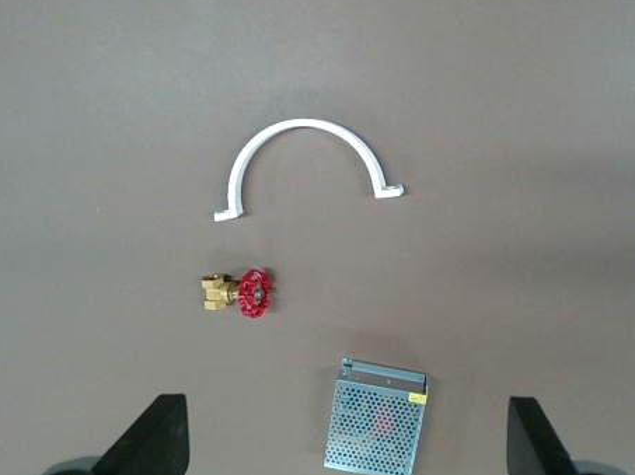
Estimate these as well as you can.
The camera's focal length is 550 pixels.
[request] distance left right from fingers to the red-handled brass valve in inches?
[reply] 5.0 inches to the left
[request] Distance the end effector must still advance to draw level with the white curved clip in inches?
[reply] roughly 15.5 inches
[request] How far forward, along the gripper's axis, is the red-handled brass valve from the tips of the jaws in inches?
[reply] roughly 15.7 inches
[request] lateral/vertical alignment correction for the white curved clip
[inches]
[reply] 0.5 inches to the right, 2.3 inches up
